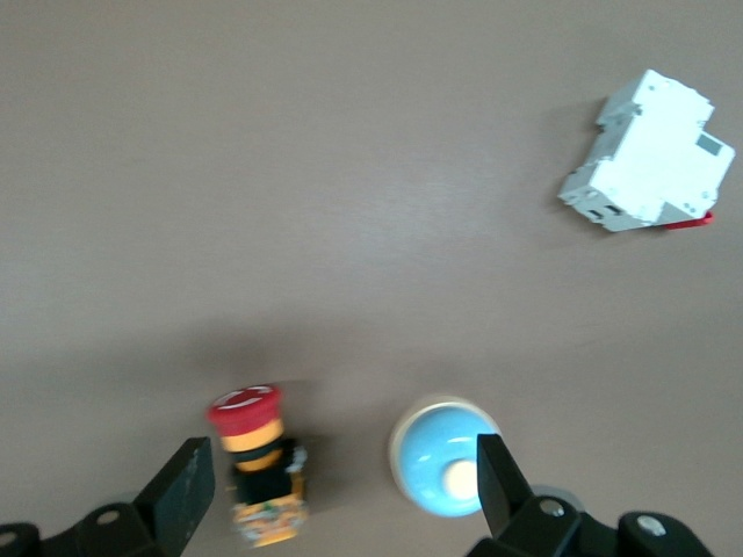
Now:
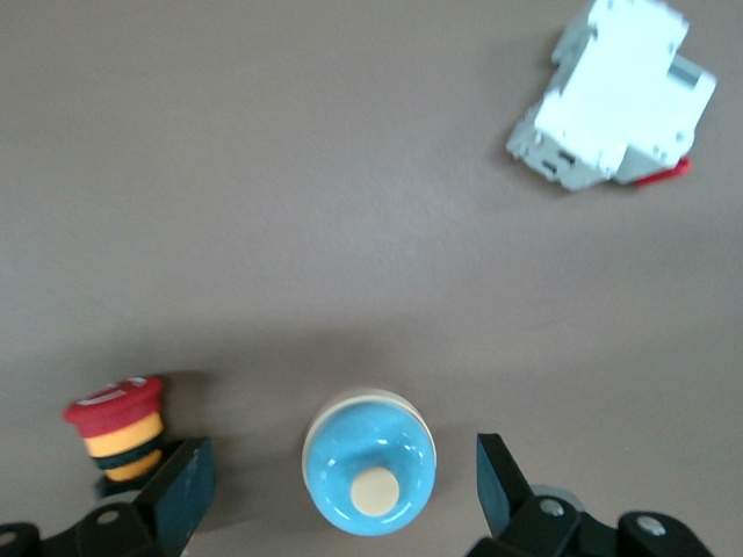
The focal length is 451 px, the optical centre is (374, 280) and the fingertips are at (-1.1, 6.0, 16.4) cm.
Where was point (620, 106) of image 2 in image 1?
[658, 170]
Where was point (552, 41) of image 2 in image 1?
[596, 108]
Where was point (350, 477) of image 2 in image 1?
[438, 469]
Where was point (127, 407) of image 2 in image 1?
[257, 412]
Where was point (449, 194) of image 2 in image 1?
[512, 233]
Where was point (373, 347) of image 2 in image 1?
[447, 361]
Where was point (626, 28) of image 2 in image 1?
[665, 107]
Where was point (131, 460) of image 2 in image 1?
[261, 455]
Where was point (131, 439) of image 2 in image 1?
[262, 438]
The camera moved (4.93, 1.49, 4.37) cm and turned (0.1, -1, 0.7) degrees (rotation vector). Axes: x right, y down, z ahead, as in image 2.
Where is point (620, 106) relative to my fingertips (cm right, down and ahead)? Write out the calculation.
Same point in image 1: (658, 170)
Lens distortion: small
With the camera's turn undone = (658, 170) rotated by (-0.1, 1, -0.7) degrees = (668, 166)
Parallax in y = 166 − 106 = 60 px
Pixels from centre = 166 − 280 = -114 px
Depth = (focal length × move down − pixels from centre × move ahead) / parallax = (451 × 1.49 − (-114) × 4.37) / 60 = (671.99 − (-498.18)) / 60 = 1170.17 / 60 = 19.5 cm
Right of the camera ≈ 10.8 cm
Down from the camera ≈ -7.6 cm
Offset = (right, down, depth) − fingertips = (10.8, -7.6, 19.5) − (-1.1, 6.0, 16.4) = (11.9, -13.6, 3.1) cm
Is that point where the fingertips would close? no
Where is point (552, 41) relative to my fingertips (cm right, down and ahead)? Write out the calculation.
Same point in image 1: (596, 108)
Lens distortion: small
With the camera's turn undone = (596, 108) rotated by (-0.1, 1, -0.7) degrees = (604, 105)
Parallax in y = 105 − 41 = 64 px
Pixels from centre = 105 − 280 = -175 px
Depth = (focal length × move down − pixels from centre × move ahead) / parallax = (451 × 1.49 − (-175) × 4.37) / 64 = (671.99 − (-764.75)) / 64 = 1436.74 / 64 = 22.4 cm
Right of the camera ≈ 9.0 cm
Down from the camera ≈ -12.0 cm
Offset = (right, down, depth) − fingertips = (9.0, -12.0, 22.4) − (-1.1, 6.0, 16.4) = (10.1, -18.0, 6.0) cm
Is that point where the fingertips would close? no
